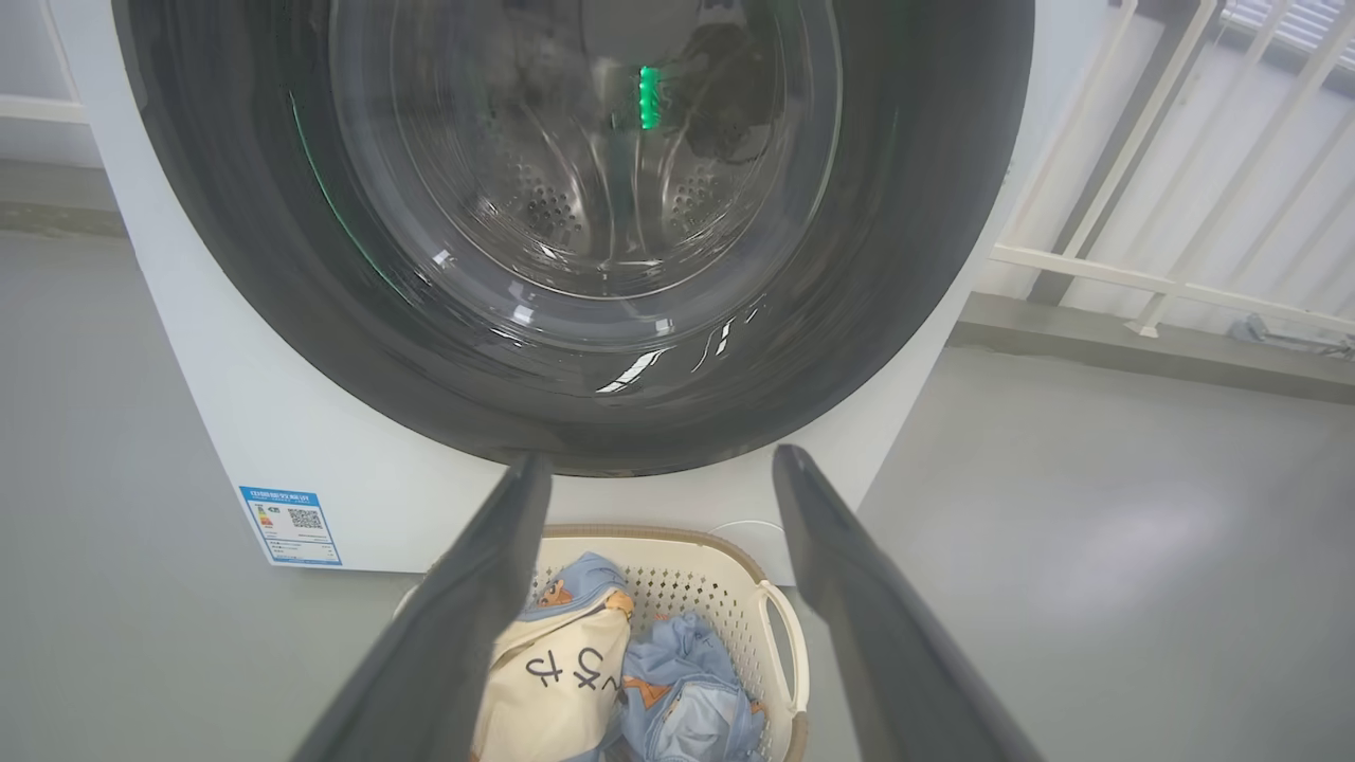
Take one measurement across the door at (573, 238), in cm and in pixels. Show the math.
Physical span ≈ 47.2 cm
Endpoints: (202, 238), (976, 238)
Span in pixels = 976 - 202 = 774 px
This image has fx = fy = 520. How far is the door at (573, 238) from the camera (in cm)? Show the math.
Depth = focal length × physical span / span in pixels = 520 × 47.2 / 774 = 31.7 cm
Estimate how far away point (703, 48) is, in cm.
31.4
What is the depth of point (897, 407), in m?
0.461
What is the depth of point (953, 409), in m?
1.082
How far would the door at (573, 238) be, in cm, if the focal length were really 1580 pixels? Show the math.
Depth = focal length × physical span / span in pixels = 1580 × 47.2 / 774 = 96.4 cm
